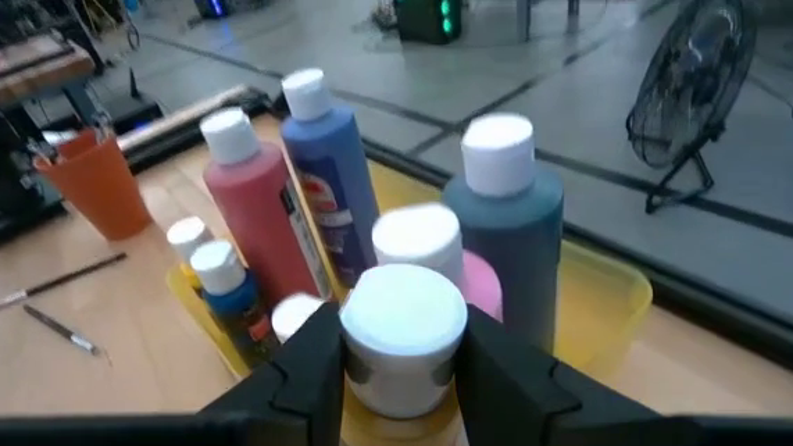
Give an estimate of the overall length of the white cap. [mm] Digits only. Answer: 33
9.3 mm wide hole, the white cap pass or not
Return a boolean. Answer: False
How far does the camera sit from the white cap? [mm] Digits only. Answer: 93
